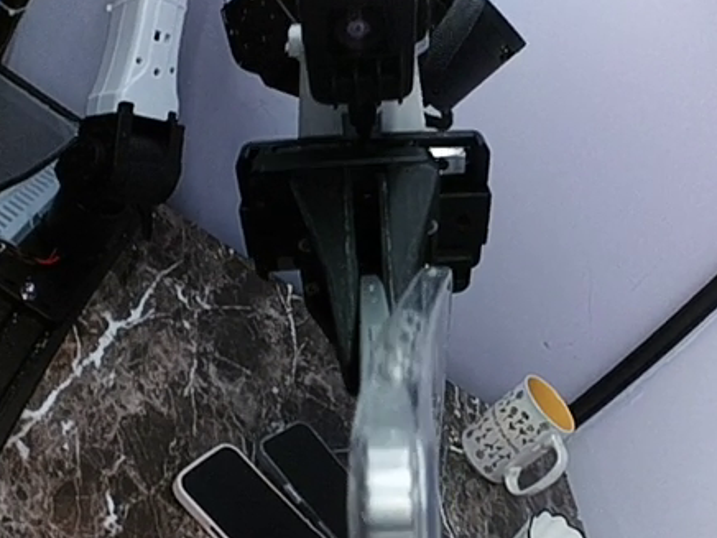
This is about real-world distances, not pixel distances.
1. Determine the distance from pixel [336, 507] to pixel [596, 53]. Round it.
57 centimeters
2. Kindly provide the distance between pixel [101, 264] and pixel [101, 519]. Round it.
24 centimeters
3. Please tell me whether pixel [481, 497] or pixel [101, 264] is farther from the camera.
Pixel [481, 497]
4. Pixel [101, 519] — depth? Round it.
32 centimeters
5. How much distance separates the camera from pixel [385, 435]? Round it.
8 centimeters
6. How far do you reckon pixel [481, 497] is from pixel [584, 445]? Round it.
33 centimeters
